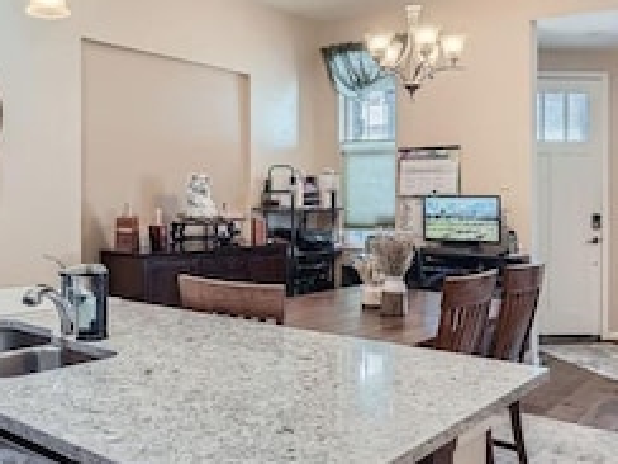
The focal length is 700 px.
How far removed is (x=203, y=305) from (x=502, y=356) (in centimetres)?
141

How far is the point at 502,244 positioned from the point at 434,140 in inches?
40.9

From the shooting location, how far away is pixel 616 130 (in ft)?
22.0

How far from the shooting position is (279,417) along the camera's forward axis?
1.37 meters

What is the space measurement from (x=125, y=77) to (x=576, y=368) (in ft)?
13.1

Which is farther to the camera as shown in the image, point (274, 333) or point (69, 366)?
point (274, 333)

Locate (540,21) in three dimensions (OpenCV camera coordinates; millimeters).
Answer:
(1663, -1571, 5605)

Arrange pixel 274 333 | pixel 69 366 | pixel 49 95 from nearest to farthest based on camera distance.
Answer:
pixel 69 366, pixel 274 333, pixel 49 95

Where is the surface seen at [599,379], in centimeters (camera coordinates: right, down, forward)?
(199, 104, 542)

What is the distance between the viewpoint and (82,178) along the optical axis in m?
4.47

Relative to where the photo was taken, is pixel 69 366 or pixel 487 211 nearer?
pixel 69 366

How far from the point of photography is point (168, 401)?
4.65 feet

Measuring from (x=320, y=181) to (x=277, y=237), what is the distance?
0.68 meters

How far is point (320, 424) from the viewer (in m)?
1.34

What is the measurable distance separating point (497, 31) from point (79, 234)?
11.6ft

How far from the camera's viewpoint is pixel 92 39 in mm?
4425

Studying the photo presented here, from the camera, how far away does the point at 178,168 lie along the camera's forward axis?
5.30 meters

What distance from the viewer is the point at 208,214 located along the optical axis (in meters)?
5.06

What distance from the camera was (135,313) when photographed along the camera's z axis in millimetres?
2410

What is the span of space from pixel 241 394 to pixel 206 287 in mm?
1399

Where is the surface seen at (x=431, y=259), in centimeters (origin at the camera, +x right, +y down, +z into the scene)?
(90, 22, 573)

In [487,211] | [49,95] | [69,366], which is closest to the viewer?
[69,366]

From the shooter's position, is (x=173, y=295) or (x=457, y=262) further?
(x=457, y=262)
